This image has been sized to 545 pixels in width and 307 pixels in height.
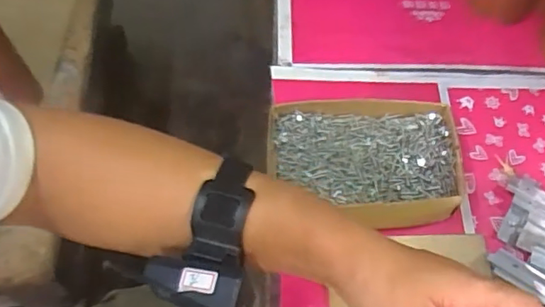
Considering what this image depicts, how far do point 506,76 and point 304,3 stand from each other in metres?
0.251

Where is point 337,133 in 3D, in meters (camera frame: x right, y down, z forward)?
(0.061, -0.018, 0.513)

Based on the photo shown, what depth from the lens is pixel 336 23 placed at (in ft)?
2.138

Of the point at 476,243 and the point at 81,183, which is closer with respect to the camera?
the point at 81,183

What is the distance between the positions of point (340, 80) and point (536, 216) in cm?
24.4

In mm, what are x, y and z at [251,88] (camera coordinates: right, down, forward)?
(-50, -168, 1473)

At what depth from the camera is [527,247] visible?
18.75 inches

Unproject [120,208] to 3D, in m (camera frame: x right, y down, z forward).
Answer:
(-0.101, 0.037, 0.400)

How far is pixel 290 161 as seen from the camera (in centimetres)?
49.4

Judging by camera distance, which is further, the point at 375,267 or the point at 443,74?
the point at 443,74

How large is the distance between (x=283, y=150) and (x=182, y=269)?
15.7 cm

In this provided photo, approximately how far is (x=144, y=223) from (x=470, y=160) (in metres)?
0.321

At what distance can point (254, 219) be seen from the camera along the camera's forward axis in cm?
37.9

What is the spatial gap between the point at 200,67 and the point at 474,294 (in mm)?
1253

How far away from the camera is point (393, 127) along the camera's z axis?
0.525 m

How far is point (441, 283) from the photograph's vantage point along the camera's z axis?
0.344 meters

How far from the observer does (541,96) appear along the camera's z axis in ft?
1.907

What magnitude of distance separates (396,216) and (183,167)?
188 millimetres

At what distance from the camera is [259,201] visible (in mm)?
379

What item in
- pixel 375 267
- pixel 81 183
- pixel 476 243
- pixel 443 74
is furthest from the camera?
pixel 443 74

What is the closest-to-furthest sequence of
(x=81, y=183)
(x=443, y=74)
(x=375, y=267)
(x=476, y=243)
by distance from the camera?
(x=375, y=267) → (x=81, y=183) → (x=476, y=243) → (x=443, y=74)

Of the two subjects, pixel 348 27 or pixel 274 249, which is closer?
pixel 274 249

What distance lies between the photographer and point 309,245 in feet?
1.211
